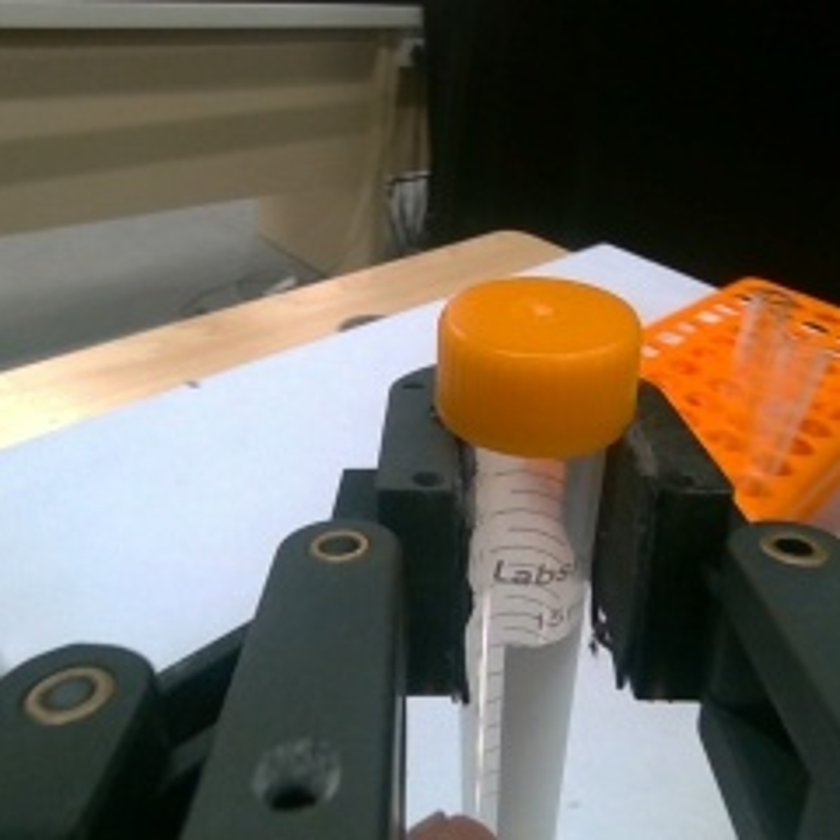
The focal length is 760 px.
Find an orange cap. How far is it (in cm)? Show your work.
Pixel: (537, 334)
Opposite edges: (439, 367), (638, 367)
Span in pixels = 638 - 439 = 199 px
Real span: about 2.2 cm
Distance from the camera = focal length * real span / span in pixels = 760 * 2.2 / 199 = 8.4 cm
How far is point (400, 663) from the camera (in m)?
0.07
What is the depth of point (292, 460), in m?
0.37
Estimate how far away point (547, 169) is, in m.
1.47
